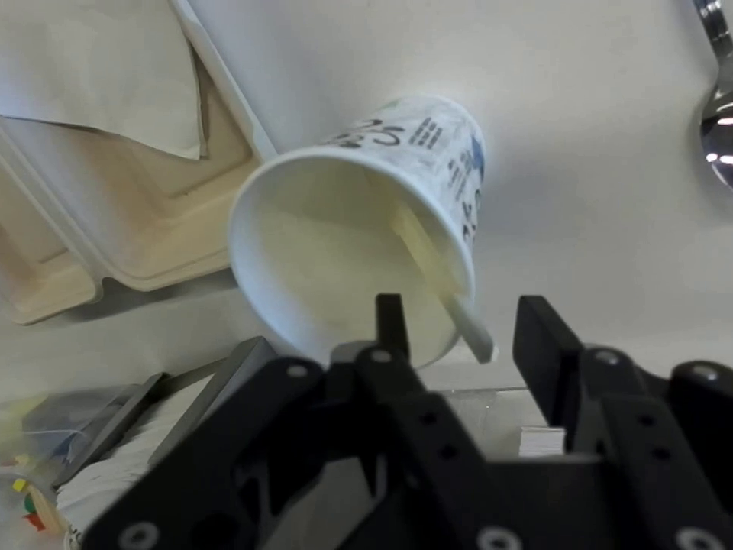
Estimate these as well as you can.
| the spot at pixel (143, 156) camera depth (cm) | 33.2 |
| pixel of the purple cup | No purple cup in view |
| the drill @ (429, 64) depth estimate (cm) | Not in frame |
